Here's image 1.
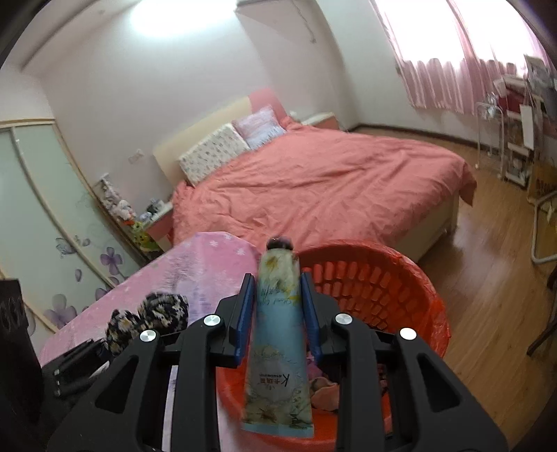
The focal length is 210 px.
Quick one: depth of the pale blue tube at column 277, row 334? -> 0.09 meters
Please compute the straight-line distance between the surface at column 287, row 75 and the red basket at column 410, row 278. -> 2.69 meters
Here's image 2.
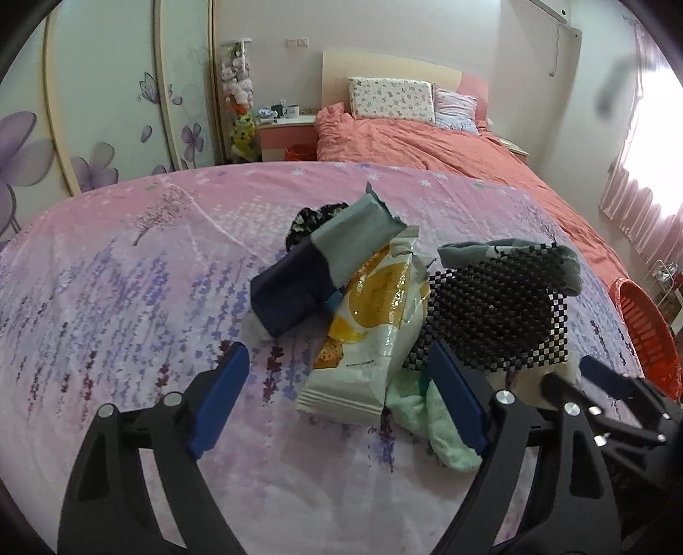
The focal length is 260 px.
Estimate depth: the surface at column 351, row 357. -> 0.13 meters
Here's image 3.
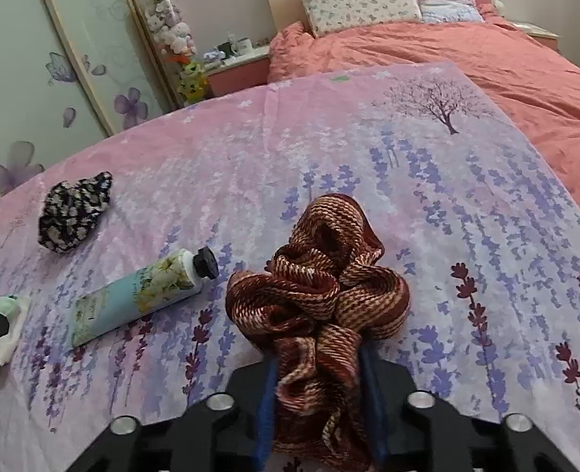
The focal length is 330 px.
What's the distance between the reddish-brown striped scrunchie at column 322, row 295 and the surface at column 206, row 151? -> 0.22 meters
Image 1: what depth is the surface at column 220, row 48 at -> 1.71 meters
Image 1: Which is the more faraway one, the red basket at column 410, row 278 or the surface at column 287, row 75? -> the surface at column 287, row 75
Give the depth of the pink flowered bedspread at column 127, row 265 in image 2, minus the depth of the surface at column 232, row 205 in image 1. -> -1.00 meters
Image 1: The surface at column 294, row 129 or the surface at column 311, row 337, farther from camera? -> the surface at column 294, row 129
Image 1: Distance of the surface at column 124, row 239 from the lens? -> 2.03 meters
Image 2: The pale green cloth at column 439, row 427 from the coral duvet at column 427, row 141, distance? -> 1.64 meters
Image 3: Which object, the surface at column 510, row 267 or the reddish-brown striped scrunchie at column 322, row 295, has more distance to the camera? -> the surface at column 510, row 267
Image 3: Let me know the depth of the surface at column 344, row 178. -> 0.21 meters
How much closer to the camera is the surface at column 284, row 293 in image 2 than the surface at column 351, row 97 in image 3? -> 0.14 meters
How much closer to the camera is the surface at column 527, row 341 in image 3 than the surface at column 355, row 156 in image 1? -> 0.93 meters
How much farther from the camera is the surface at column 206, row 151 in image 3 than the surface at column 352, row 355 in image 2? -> 0.16 meters
